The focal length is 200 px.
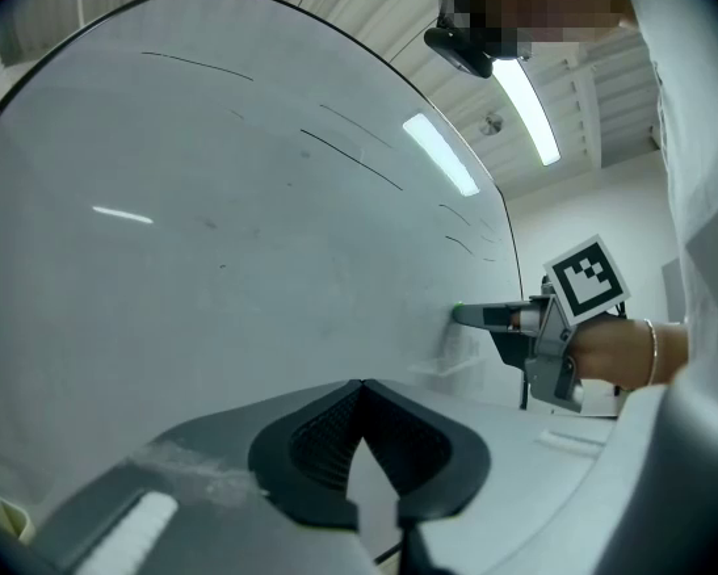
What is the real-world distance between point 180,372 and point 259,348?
0.05 metres

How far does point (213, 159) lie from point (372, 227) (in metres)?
0.14

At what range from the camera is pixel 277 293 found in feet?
0.40

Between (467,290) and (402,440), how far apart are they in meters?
0.28

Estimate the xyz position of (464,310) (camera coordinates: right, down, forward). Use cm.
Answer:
(13.0, 2.9, 23.0)

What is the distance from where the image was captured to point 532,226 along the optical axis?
155.9cm

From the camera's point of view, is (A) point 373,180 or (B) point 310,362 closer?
(B) point 310,362

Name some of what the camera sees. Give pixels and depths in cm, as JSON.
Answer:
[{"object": "whiteboard", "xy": [190, 254], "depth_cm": 9.0}]

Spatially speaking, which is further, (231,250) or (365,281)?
(365,281)

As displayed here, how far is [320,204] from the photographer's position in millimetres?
148

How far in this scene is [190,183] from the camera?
0.292 ft

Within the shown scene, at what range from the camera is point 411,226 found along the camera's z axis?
0.730ft

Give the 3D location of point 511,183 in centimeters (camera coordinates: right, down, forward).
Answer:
(150.8, -100.8, 153.3)

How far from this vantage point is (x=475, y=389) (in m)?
0.29

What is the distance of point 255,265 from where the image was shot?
0.11 meters

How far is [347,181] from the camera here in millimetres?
168

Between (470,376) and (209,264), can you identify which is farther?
(470,376)

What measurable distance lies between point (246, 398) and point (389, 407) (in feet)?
0.28
